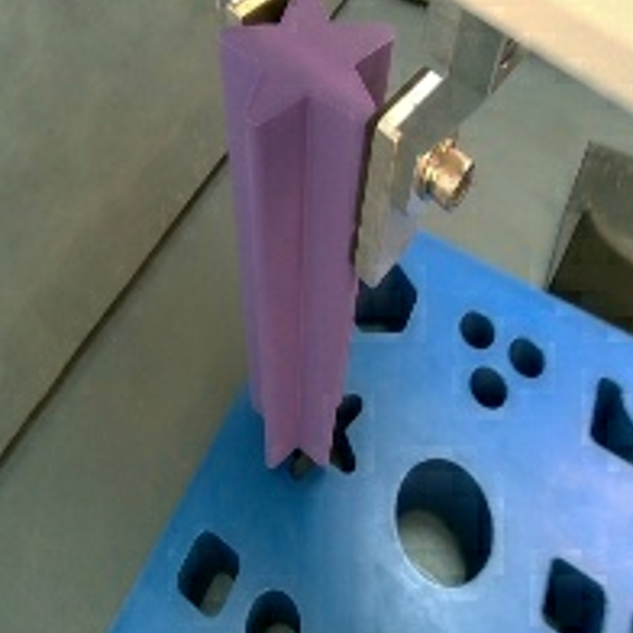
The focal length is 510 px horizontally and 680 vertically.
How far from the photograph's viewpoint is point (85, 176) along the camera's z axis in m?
0.32

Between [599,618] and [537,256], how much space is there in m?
0.19

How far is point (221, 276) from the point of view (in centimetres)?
35.7

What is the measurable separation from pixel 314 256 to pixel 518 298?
184 millimetres

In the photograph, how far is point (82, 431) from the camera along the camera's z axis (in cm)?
30.3

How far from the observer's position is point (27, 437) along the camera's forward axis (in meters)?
0.30

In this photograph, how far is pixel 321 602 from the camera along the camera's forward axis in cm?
21.6

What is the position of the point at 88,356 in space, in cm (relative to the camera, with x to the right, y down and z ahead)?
(-15.1, 2.0, 32.6)

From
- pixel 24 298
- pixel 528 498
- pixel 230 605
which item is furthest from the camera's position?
pixel 24 298

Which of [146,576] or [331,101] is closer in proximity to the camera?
[331,101]

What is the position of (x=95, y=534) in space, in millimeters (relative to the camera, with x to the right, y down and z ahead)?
(-123, 91, 275)

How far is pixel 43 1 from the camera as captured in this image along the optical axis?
11.78 inches

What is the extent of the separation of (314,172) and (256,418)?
0.485ft

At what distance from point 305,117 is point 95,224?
26.0 centimetres

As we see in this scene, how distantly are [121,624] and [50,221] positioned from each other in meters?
0.19

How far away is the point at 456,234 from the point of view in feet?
1.21

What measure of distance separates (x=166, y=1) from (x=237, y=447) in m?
0.26

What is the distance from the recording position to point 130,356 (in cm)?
32.7

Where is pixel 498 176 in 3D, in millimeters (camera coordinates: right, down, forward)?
(141, -82, 396)

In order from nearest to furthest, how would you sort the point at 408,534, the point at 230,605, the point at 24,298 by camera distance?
1. the point at 230,605
2. the point at 408,534
3. the point at 24,298

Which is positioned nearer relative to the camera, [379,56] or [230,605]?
[379,56]

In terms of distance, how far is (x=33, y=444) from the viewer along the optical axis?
298 mm

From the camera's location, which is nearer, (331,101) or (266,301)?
(331,101)
